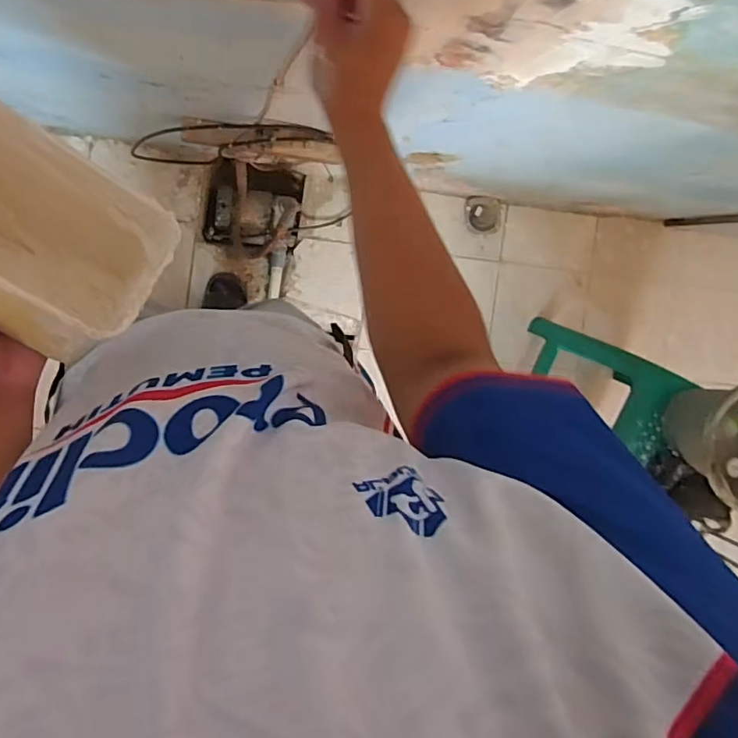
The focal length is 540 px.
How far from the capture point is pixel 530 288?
1.72 m

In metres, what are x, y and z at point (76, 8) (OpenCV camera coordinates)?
(-0.367, -0.454, 0.565)

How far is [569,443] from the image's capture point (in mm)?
363

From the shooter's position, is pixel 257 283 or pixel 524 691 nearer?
pixel 524 691

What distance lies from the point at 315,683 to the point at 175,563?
0.235 ft

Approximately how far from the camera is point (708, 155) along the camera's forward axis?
1.27 metres

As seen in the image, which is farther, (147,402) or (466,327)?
(466,327)

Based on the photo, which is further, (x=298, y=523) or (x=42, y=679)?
(x=298, y=523)

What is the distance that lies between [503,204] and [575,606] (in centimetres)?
154.8

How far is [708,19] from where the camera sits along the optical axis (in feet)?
1.66

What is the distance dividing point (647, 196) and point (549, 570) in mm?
1583

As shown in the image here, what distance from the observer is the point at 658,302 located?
1.86m

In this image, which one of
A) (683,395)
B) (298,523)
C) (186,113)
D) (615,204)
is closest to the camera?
(298,523)

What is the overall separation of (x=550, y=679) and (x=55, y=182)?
40.1 centimetres

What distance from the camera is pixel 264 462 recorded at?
282 mm

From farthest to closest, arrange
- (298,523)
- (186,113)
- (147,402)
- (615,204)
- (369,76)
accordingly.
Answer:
(615,204), (186,113), (369,76), (147,402), (298,523)

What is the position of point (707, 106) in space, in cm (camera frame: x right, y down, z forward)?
(44.1, -35.6, 73.4)

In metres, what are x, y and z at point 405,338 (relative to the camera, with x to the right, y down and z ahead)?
(0.027, -0.032, 0.473)

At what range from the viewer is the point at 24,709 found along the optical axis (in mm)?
192

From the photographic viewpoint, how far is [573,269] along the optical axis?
5.722 ft

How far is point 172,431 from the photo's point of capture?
0.33 meters

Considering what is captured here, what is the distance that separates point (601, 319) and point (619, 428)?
544 mm

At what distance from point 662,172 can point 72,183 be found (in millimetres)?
1481
